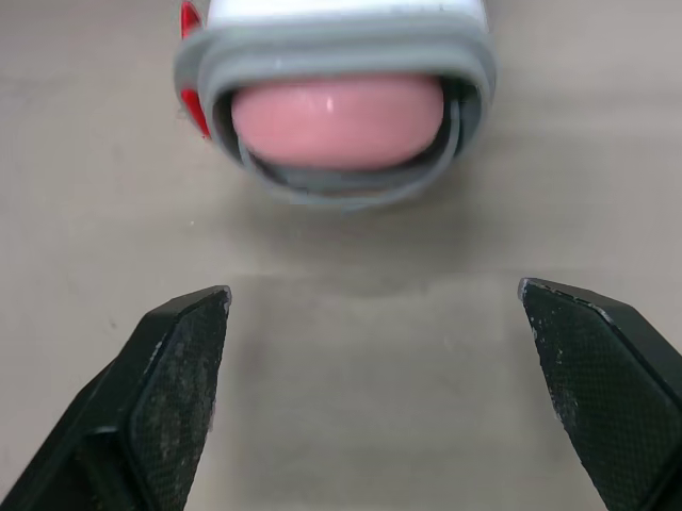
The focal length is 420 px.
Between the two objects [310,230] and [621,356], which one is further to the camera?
[310,230]

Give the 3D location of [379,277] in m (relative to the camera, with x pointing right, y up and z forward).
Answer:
(0.010, -0.006, 0.117)

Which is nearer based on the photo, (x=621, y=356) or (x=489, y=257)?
(x=621, y=356)

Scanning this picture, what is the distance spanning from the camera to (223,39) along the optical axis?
76 mm

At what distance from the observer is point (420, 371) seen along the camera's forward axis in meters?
0.110

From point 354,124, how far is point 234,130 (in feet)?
0.101

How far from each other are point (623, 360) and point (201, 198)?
11.0 centimetres

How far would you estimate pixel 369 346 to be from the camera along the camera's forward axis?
11.2cm

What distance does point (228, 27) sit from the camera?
0.249 ft

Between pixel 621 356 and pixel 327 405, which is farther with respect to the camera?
pixel 327 405

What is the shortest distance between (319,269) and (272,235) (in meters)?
0.017

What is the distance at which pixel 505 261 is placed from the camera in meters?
0.116

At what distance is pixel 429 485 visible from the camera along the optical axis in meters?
0.101

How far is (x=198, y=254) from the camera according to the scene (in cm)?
12.0

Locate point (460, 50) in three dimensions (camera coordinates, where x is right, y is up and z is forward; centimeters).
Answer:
(2.1, 3.7, 7.4)

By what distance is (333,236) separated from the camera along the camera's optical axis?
0.120m

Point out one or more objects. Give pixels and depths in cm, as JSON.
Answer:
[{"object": "pink soap bar", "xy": [336, 120], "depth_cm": 7.5}]

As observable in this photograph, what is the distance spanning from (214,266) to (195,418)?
52mm
